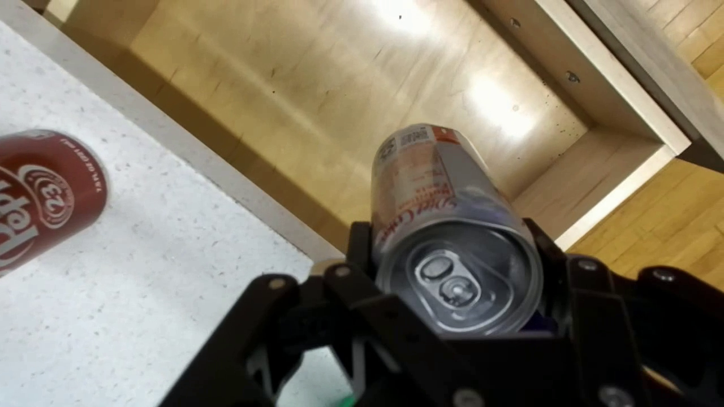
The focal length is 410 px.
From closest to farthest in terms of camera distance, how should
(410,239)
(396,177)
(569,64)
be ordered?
1. (410,239)
2. (396,177)
3. (569,64)

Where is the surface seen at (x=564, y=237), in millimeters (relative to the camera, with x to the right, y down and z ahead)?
(142, 24, 296)

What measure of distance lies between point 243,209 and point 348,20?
198 millimetres

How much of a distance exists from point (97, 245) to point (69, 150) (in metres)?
0.067

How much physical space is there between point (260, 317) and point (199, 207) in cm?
14.8

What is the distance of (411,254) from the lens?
5.40 inches

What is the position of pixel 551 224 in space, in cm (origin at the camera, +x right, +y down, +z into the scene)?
(14.0, 1.6, 31.1)

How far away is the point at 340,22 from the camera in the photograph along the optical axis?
1.124 ft

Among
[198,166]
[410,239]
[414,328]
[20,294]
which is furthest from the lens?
[20,294]

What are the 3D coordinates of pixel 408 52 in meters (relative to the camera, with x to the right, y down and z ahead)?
(0.037, -0.127, 0.348)

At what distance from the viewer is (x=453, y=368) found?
77mm

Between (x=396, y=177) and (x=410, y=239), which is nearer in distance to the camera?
(x=410, y=239)

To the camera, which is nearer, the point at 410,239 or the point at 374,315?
the point at 374,315

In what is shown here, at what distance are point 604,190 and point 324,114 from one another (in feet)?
0.750

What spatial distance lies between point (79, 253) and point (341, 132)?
8.47 inches

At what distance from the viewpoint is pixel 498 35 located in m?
0.341

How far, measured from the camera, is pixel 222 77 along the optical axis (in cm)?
35.7

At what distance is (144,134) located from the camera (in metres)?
0.218

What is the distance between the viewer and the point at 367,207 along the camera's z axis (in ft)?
1.288

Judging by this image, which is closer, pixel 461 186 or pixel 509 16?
pixel 461 186

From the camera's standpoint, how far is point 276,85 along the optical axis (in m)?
0.359

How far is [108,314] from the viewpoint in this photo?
0.260m

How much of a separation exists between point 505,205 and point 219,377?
0.105 m
